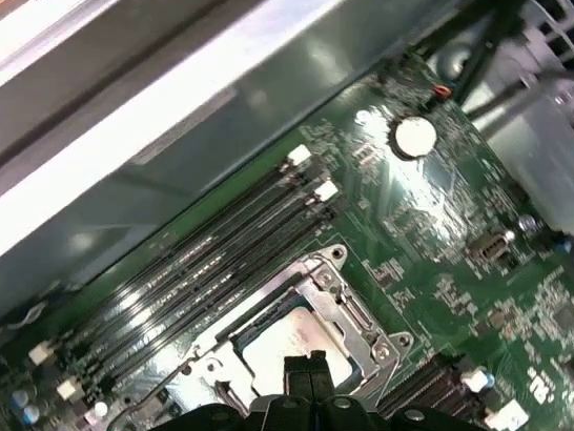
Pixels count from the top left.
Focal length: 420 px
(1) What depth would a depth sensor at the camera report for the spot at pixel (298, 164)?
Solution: Measured from the camera, the spot at pixel (298, 164) is 19.4 centimetres away.
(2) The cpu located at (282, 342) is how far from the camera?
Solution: The estimated depth of the cpu located at (282, 342) from the camera is 20.0 centimetres.
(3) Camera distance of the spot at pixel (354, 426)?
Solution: Looking through the camera, the spot at pixel (354, 426) is about 9.9 centimetres away.
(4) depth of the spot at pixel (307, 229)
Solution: From the viewpoint of this photo, the spot at pixel (307, 229) is 20.4 centimetres away.
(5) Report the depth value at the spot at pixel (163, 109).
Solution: Measured from the camera, the spot at pixel (163, 109) is 5.8 centimetres away.
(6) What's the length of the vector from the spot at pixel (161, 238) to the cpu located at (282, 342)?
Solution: Measured in 3D, the distance from the spot at pixel (161, 238) to the cpu located at (282, 342) is 7.7 centimetres.
